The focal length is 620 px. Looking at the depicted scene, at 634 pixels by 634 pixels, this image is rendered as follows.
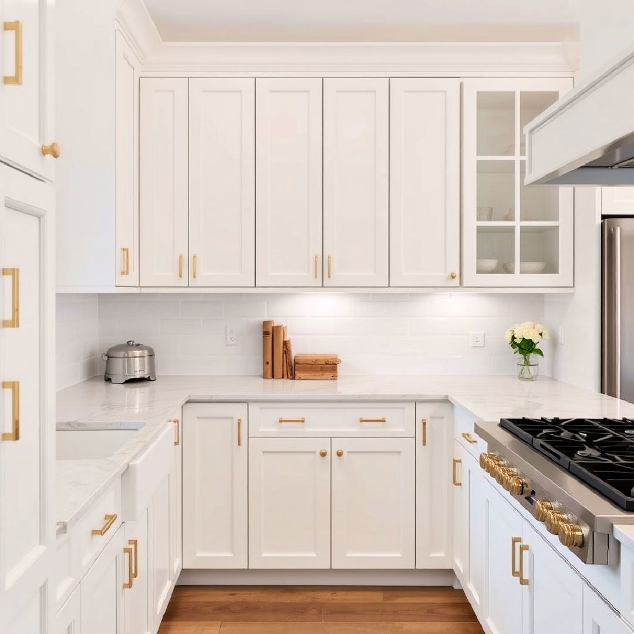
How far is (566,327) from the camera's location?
121 inches

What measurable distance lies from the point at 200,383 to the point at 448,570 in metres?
1.48

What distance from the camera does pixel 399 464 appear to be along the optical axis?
2805mm

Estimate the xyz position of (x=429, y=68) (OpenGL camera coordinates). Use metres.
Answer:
(0.54, 1.19, -2.95)

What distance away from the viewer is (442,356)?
3.37 m

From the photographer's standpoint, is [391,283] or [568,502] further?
[391,283]

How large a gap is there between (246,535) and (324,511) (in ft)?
1.22

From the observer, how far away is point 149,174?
2.93 metres

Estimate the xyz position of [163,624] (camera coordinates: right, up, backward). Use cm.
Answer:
(-64, -128, -257)

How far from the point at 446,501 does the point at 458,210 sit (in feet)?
4.47

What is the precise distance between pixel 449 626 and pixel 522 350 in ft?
4.33

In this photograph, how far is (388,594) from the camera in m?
2.83

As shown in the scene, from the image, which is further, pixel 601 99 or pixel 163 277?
pixel 163 277

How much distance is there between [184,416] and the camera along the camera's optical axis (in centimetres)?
277

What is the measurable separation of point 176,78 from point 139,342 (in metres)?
1.36

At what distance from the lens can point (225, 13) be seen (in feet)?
8.89

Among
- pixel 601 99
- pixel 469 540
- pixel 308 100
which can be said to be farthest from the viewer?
pixel 308 100

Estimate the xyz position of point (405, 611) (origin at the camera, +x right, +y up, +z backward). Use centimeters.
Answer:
(38, -128, -268)

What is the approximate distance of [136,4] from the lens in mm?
2547

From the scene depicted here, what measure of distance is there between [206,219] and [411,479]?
1552mm

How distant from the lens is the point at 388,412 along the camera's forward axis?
280 cm

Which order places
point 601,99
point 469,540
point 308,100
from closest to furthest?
1. point 601,99
2. point 469,540
3. point 308,100

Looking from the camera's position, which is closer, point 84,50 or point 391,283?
point 84,50
